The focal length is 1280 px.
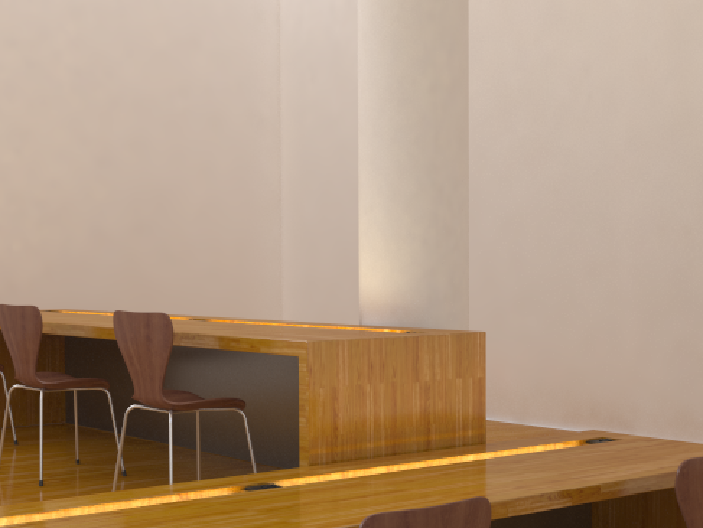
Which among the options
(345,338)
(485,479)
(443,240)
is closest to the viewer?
(485,479)

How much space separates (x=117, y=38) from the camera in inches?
298

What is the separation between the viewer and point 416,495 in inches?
133

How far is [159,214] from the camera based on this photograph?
7.75m

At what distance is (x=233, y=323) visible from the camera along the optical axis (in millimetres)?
5039

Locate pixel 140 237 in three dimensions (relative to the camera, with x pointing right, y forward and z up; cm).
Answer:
(-126, 767, 16)

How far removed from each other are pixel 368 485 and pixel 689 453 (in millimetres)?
1172

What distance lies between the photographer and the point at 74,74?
740 cm

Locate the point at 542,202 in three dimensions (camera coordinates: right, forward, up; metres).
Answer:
(0.97, 6.55, 0.31)

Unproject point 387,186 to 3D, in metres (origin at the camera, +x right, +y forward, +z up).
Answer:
(0.13, 4.82, 0.29)

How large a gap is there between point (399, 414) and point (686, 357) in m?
2.22

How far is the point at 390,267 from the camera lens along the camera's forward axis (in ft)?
15.8

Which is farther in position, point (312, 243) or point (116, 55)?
point (312, 243)

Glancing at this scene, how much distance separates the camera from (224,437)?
558cm

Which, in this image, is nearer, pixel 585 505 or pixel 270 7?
pixel 585 505

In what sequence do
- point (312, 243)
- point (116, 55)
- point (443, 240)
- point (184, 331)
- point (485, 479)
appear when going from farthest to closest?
point (312, 243) → point (116, 55) → point (443, 240) → point (184, 331) → point (485, 479)

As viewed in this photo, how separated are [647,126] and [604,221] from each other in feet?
1.66

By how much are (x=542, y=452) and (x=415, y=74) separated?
152 centimetres

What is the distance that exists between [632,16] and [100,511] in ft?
12.8

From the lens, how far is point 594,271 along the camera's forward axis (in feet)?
20.6

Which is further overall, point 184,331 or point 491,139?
point 491,139

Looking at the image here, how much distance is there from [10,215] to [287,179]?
74.3 inches

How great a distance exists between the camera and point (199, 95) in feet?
26.0
